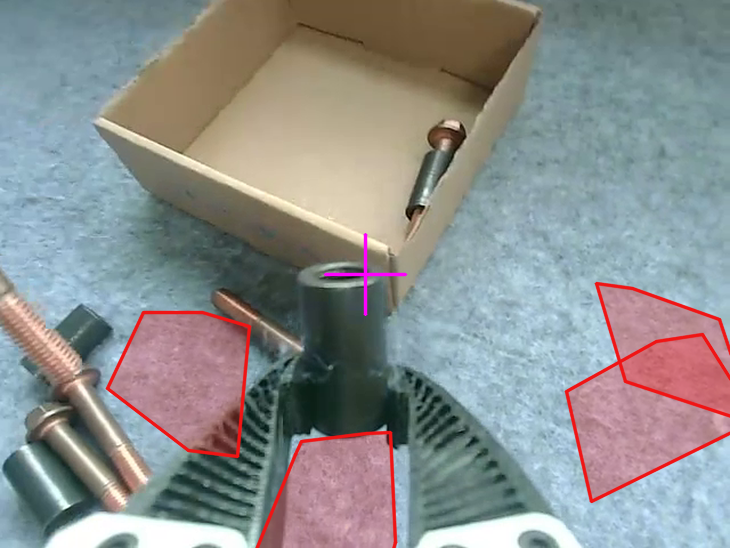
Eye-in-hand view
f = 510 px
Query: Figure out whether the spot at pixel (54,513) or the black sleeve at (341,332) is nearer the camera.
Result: black sleeve at (341,332)
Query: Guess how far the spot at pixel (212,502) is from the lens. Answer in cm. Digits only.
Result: 7.8
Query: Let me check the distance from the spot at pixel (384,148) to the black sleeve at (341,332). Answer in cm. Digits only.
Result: 19.4
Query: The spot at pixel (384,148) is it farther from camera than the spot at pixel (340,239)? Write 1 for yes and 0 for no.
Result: 1
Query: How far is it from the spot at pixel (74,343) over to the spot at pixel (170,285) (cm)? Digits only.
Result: 4.6
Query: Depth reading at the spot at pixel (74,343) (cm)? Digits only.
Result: 22.2
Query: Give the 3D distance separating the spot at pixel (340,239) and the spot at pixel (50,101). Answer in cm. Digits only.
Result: 24.2
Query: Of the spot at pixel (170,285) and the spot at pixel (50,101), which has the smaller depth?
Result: spot at pixel (170,285)
